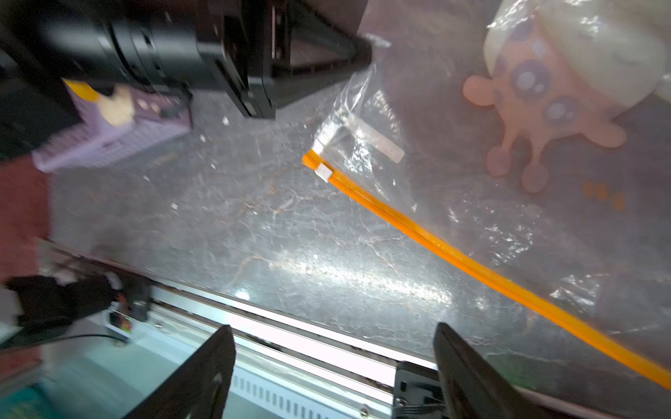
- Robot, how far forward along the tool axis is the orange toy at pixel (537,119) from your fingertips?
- 14.8 cm
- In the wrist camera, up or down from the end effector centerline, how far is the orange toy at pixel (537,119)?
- 6.0 cm up
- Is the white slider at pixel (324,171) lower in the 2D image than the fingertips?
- no
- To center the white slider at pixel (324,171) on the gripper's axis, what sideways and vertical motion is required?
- 1.1 cm left; 0.1 cm up
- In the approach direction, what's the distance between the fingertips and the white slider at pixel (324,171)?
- 19.4 cm
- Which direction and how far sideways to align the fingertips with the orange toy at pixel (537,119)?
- 17.4 cm right
